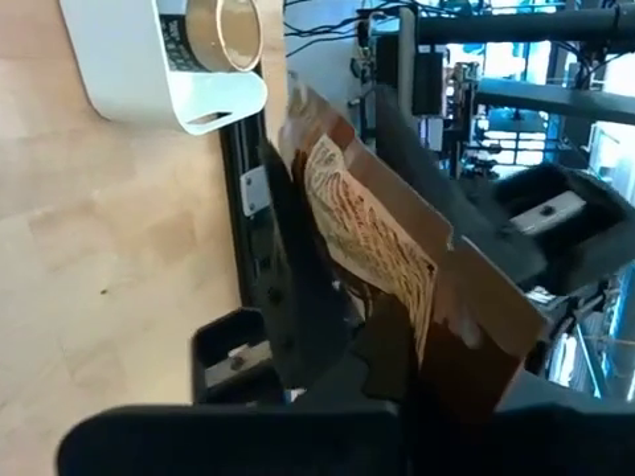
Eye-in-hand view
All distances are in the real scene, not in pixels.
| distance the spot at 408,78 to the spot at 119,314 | 62 centimeters |
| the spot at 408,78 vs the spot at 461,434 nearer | the spot at 461,434 |
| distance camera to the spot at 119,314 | 39 centimeters |
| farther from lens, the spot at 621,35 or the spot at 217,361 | the spot at 621,35 |
